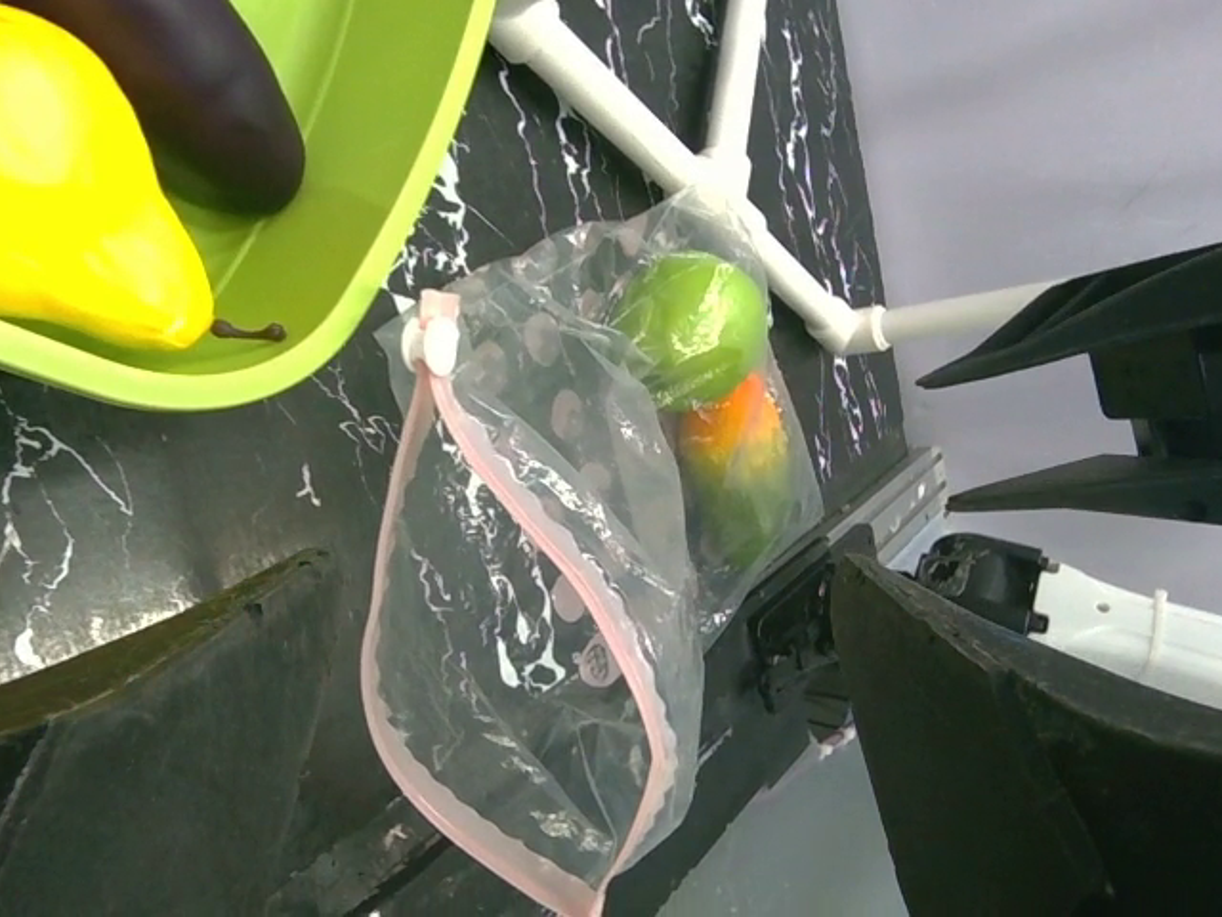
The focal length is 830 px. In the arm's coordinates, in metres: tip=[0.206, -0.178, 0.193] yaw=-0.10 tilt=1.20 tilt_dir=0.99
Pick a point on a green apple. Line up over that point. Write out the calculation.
Green apple: pixel (692, 306)
Going straight down, the gripper lands at: (154, 553)
Offset right in the image: about 0.209 m
Offset up in the image: about 0.115 m
Image right, in the arm's axes = (cos(yaw), sin(yaw)) = (cos(-0.10), sin(-0.10)) = (0.995, -0.100)
Image up, in the arm's axes = (-sin(yaw), cos(yaw)) = (0.100, 0.995)
Move = offset right * image right + offset up * image up = 0.209 * (0.995, -0.100) + 0.115 * (0.100, 0.995) = (0.219, 0.094) m
Target = tip + move = (0.206, -0.178) + (0.219, 0.094) = (0.425, -0.084) m
Length of the move = sqrt(0.219^2 + 0.094^2) = 0.238 m
Already lined up (within 0.02 m)? 0.238 >= 0.02, so no
